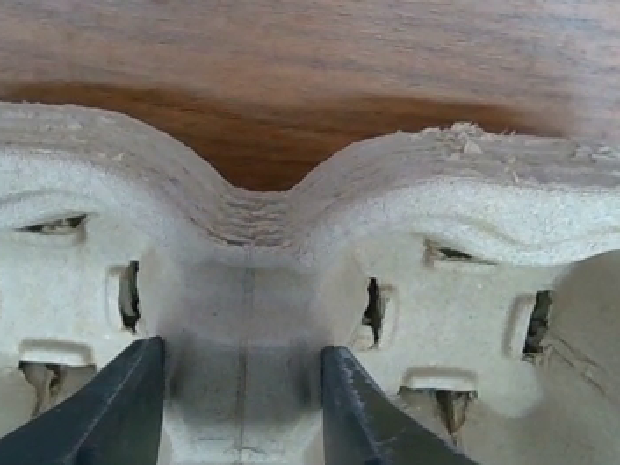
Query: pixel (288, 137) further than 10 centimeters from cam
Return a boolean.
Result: True
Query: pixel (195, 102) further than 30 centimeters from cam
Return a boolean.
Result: False
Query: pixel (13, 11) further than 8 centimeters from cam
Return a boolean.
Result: True
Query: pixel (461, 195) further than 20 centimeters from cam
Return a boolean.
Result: False
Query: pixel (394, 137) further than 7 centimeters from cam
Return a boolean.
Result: True
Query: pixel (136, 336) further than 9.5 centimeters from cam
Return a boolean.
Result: True
